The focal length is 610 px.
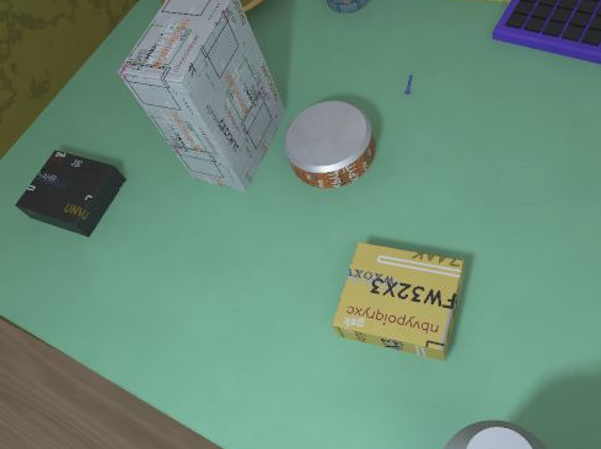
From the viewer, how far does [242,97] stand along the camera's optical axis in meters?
0.56

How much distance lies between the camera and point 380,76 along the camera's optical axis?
63.6cm

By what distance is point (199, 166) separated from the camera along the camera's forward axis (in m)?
0.59

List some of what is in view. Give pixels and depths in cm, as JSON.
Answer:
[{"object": "box", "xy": [400, 299], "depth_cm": 47.6}]

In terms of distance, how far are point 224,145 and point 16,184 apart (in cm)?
28.5

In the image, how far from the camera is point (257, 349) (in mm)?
516

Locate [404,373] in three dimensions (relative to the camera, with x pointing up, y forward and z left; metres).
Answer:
(-0.116, 0.474, -0.082)

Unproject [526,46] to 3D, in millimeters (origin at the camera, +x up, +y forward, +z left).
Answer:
(180, 603, -227)

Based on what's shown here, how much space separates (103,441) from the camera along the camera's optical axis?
3.921 feet

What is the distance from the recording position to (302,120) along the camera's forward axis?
58.5cm

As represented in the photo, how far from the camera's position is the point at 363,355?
1.607 feet

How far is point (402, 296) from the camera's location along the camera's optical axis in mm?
477
